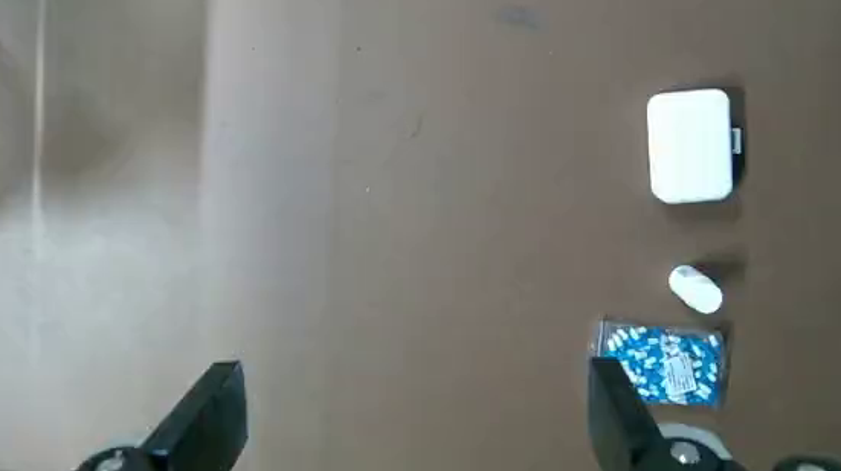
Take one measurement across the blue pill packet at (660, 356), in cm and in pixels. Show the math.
Actual size ≈ 8.1 cm
Edge pixels: (656, 402), (663, 326)
Size in the image = √((663 − 656)² + (402 − 326)²) = 76 px
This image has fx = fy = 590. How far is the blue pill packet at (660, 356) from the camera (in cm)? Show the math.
Distance from the camera = focal length × actual size / size in the image = 590 × 8.1 / 76 = 62.9 cm
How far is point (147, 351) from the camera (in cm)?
61.7
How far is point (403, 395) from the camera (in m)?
0.628
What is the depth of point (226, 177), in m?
0.597
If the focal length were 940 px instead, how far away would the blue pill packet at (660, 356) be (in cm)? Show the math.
Distance from the camera = focal length × actual size / size in the image = 940 × 8.1 / 76 = 100.2 cm
